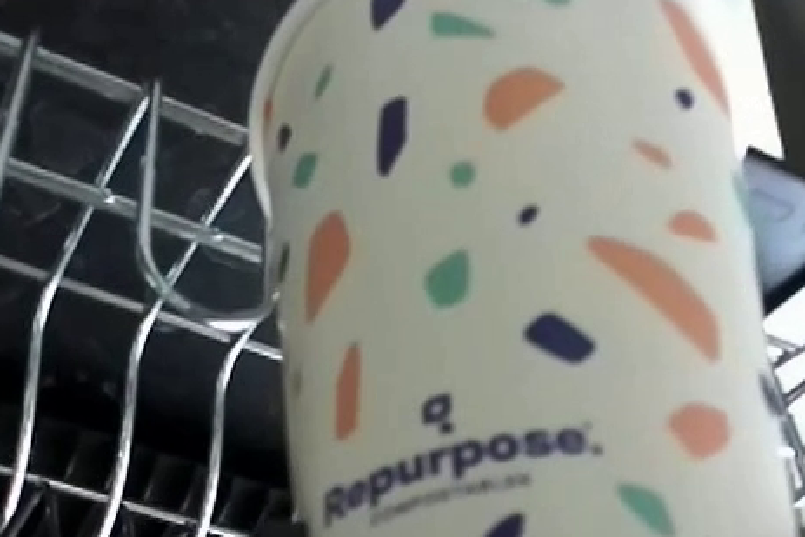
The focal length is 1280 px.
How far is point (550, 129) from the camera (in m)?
0.154
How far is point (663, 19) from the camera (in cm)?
16.8
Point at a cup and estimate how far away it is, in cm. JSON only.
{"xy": [545, 510], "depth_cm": 13.3}
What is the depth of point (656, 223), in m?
0.151
